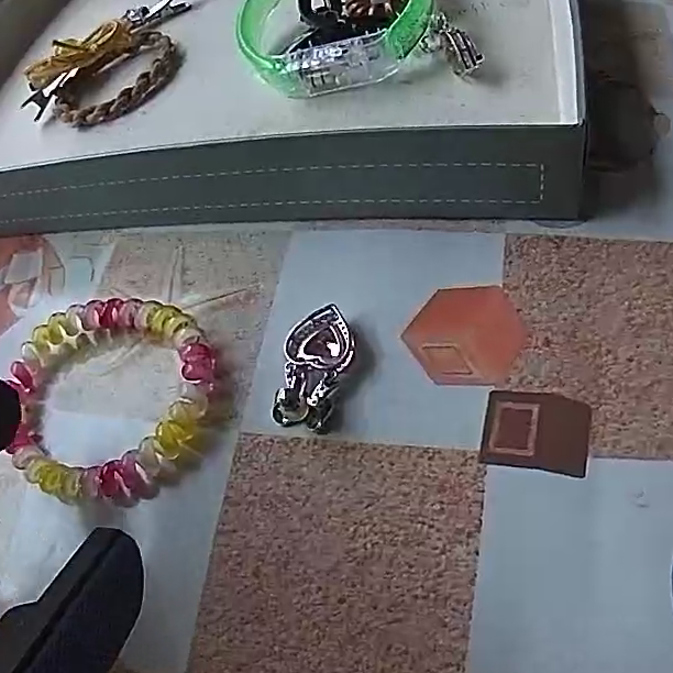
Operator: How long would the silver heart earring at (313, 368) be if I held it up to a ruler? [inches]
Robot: 1.3
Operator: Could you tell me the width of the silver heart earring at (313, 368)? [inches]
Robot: 0.7
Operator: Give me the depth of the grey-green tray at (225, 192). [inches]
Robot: 7.7
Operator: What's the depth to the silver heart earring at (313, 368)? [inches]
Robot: 6.8
